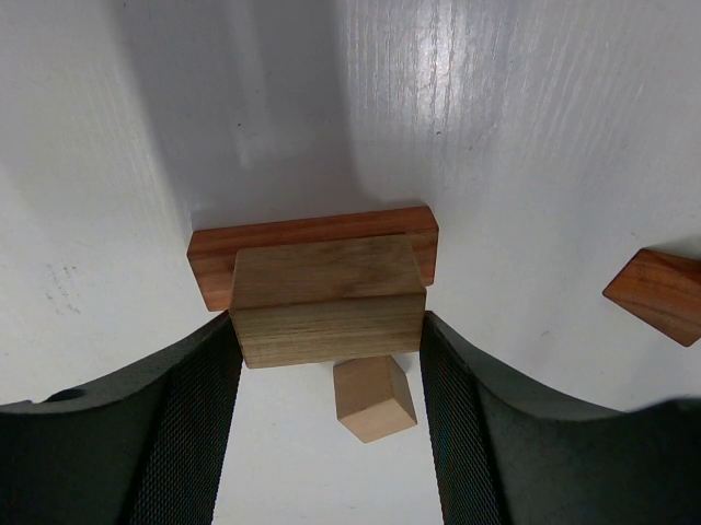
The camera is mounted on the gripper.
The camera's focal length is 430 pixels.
Query: Is the tool tip closer to the tan wood block at (326, 301) or the small tan cube at (375, 397)? Answer in a sentence.
Result: Of the tan wood block at (326, 301) and the small tan cube at (375, 397), the one closer to the gripper's fingertips is the tan wood block.
Query: Tell the distance of the fingers tips to the reddish-brown bar at (312, 235). Give it in cm. Answer in a sentence.
Result: The distance from the fingertips to the reddish-brown bar at (312, 235) is 2.9 cm.
